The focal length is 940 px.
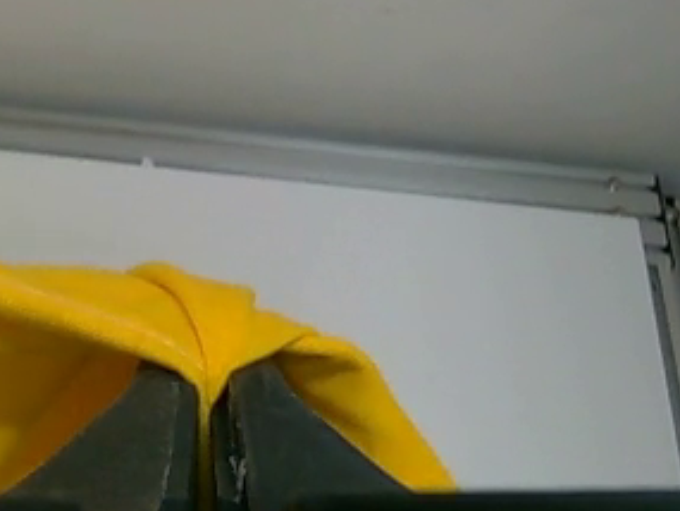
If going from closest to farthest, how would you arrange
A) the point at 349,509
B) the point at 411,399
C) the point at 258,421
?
the point at 349,509, the point at 258,421, the point at 411,399

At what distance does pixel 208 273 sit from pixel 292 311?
67mm

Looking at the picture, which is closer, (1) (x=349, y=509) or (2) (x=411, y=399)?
(1) (x=349, y=509)

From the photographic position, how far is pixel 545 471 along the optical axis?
645 millimetres

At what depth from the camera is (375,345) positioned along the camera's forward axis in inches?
26.60

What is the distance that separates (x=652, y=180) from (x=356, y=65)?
264mm

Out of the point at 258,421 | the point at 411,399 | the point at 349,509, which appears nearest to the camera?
the point at 349,509

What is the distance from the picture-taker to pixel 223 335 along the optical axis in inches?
5.04

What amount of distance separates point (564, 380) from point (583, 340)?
0.04 m

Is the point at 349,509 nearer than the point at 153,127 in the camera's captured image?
Yes

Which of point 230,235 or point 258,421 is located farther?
point 230,235

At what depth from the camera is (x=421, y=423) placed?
25.51 inches

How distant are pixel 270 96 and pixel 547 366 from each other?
0.30 meters

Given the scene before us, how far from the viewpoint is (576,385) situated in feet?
2.24

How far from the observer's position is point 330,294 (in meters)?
0.69

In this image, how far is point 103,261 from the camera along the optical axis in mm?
676

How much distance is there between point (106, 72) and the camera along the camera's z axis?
0.75 m

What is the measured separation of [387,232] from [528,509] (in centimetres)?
69.4

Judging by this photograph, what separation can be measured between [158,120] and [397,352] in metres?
0.28

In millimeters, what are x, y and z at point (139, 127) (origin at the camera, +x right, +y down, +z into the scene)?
(-166, -105, 759)

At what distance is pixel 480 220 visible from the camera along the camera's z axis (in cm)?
74.7

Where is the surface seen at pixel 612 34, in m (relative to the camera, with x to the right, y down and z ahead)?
(0.197, -0.162, 0.705)

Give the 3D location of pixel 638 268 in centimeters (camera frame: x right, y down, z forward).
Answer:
(22.3, 0.9, 74.5)
